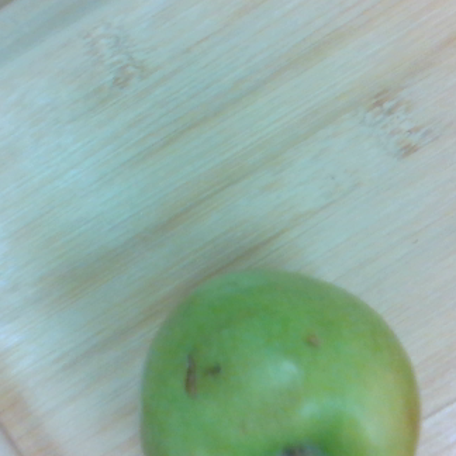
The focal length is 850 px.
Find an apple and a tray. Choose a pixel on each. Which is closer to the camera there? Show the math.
Apple: pixel (280, 396), depth ≈ 16.9 cm
Tray: pixel (86, 169), depth ≈ 23.4 cm
Compare the depths: 16.9 < 23.4
Closer to the camera: apple
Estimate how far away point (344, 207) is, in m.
0.235
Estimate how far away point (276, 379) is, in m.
0.170
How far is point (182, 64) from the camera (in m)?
0.233
